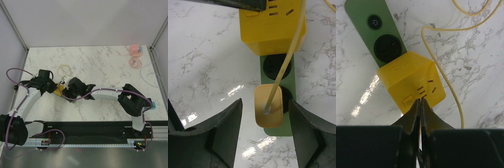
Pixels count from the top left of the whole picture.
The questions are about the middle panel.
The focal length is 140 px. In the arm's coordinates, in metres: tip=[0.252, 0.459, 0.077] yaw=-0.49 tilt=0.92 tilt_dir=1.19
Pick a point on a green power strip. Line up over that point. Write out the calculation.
Green power strip: at (291, 75)
Going straight down, the gripper lands at: (264, 103)
Error right in the image ≈ 0.030 m
Error up in the image ≈ 0.034 m
Image right, in the arm's axes = (cos(yaw), sin(yaw)) = (cos(-0.49), sin(-0.49)) = (0.882, -0.471)
Image up, in the arm's axes = (-sin(yaw), cos(yaw)) = (0.471, 0.882)
Move = error right * image right + error up * image up = 0.030 * (0.882, -0.471) + 0.034 * (0.471, 0.882) = (0.042, 0.016) m
Target = tip + move = (0.252, 0.459) + (0.042, 0.016) = (0.294, 0.475) m
Distance to move = sqrt(0.042^2 + 0.016^2) = 0.045 m
Lined up before moving (within 0.02 m)? 0.045 >= 0.02, so no
